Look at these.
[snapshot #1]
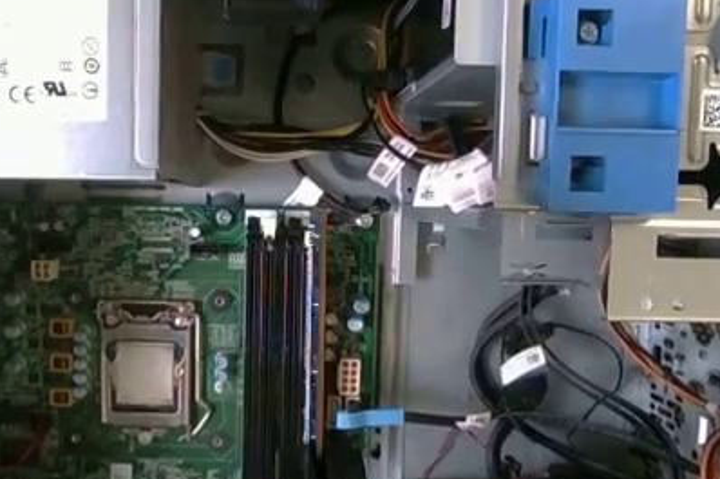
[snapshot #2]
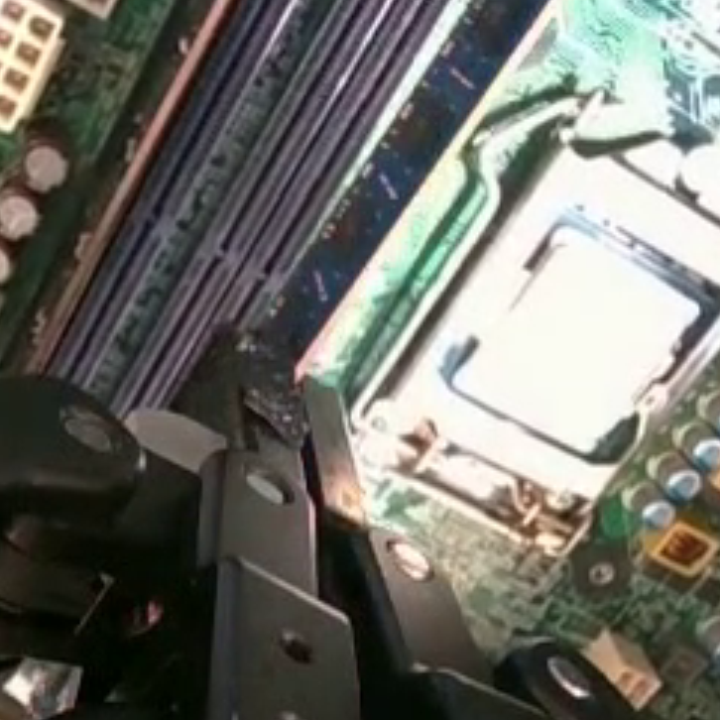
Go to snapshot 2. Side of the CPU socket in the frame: right.
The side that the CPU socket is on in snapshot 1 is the left.
